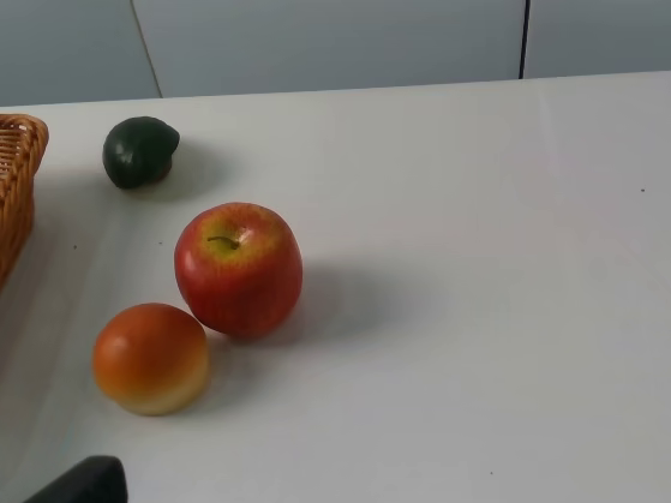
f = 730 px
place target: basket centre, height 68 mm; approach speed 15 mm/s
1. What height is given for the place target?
The height given for the place target is 68 mm.
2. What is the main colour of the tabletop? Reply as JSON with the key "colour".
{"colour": "white"}
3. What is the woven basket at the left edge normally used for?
It is normally used for holding or carrying things such as fruit or bread.
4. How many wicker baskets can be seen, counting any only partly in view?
Just one
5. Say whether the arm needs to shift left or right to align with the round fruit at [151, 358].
left
